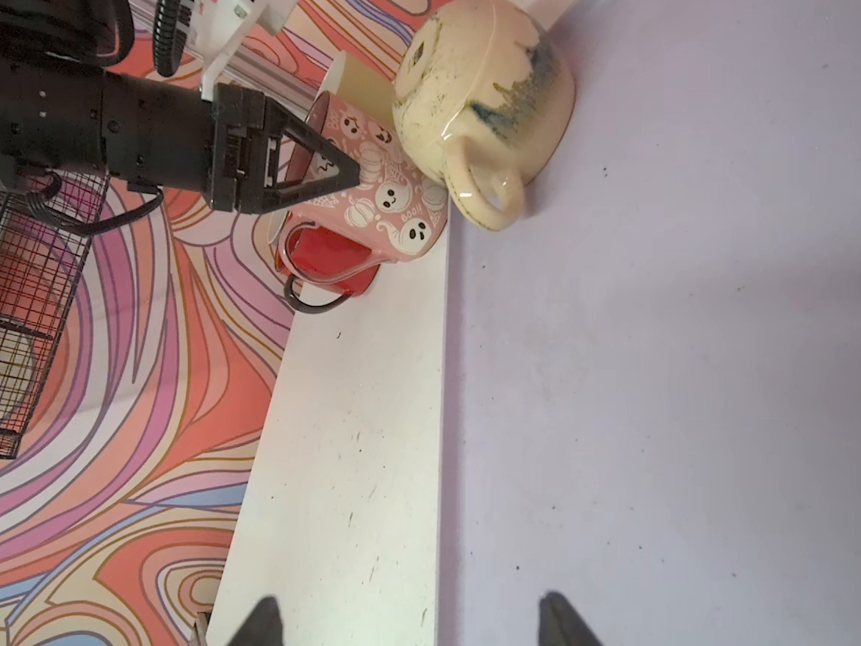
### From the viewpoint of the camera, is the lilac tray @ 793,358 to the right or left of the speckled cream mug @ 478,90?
right

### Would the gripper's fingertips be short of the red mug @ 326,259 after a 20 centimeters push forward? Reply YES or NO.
YES

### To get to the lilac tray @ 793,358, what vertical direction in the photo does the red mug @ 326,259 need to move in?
down

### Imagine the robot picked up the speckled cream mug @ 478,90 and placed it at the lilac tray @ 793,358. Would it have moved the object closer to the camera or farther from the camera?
closer

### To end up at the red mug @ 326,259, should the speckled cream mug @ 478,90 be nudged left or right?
left

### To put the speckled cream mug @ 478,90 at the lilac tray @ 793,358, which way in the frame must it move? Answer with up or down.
down

